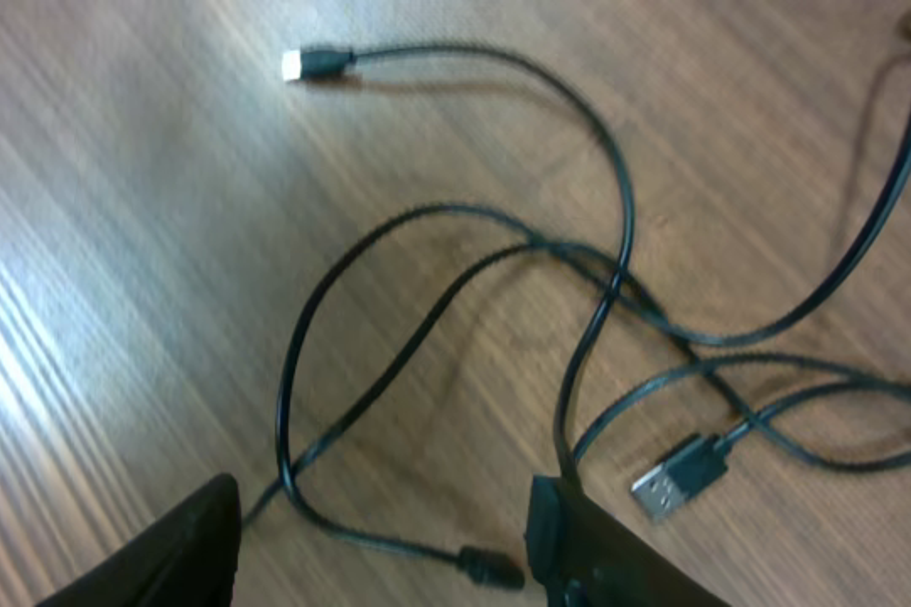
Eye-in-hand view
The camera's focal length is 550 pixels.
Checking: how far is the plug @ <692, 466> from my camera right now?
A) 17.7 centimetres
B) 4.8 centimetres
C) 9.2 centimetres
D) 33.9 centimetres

A

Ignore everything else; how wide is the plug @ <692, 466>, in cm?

1.6 centimetres

